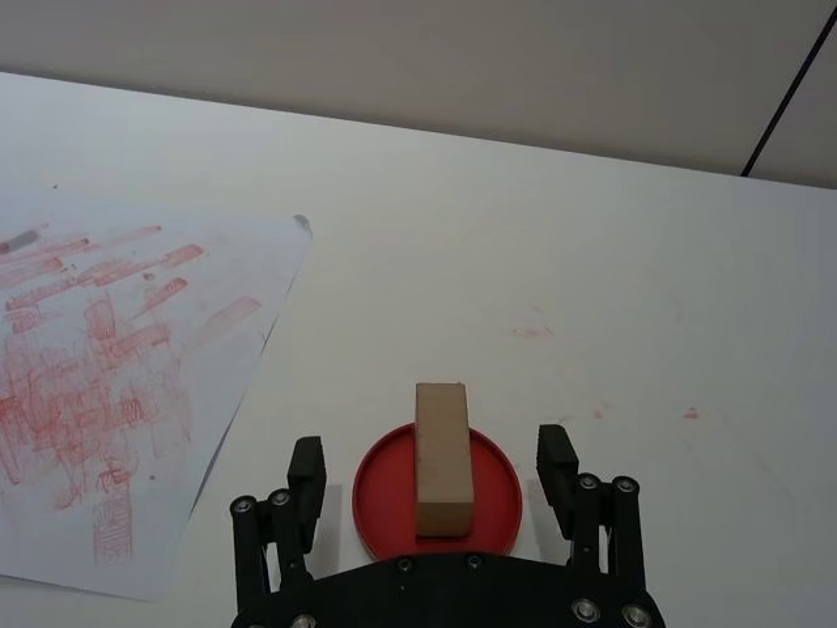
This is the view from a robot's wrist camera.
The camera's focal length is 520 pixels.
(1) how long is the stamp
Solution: Approximately 2.2 inches.
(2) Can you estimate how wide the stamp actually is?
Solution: Approximately 0.8 inches.
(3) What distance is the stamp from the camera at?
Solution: Approximately 7.2 inches.
